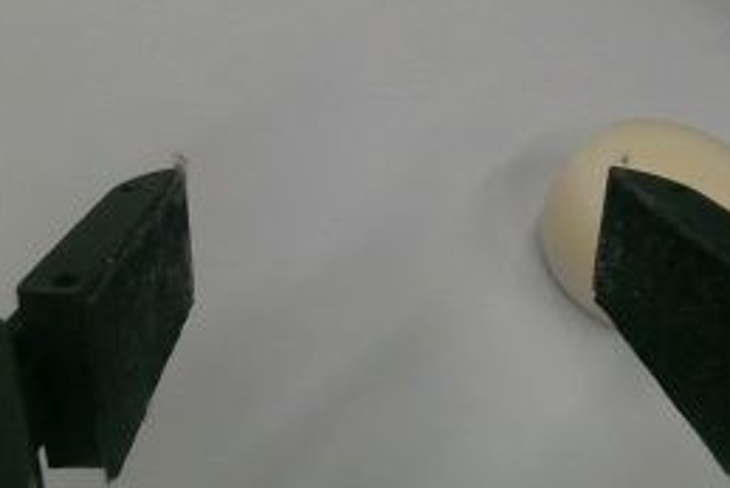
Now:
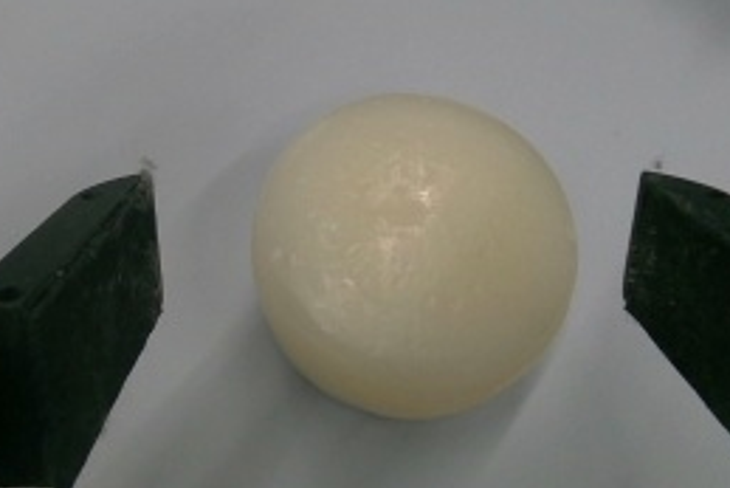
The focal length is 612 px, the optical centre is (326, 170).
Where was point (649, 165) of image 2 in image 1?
out of view
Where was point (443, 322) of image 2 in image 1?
hidden
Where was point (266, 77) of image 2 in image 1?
[520, 104]
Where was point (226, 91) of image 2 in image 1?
[492, 110]
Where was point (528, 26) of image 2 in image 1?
[714, 95]
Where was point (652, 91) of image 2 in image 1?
out of view
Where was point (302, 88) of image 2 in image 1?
[548, 115]
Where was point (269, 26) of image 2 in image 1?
[518, 71]
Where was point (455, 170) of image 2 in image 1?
[702, 162]
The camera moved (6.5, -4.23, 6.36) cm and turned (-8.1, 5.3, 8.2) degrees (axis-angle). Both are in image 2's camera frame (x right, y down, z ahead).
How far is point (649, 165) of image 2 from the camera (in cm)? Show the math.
In image 1: out of view, so can't triangulate
Depth by eye ≈ 16.7 cm
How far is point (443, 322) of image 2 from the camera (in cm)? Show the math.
In image 1: hidden, so can't triangulate
Depth by eye ≈ 10.8 cm
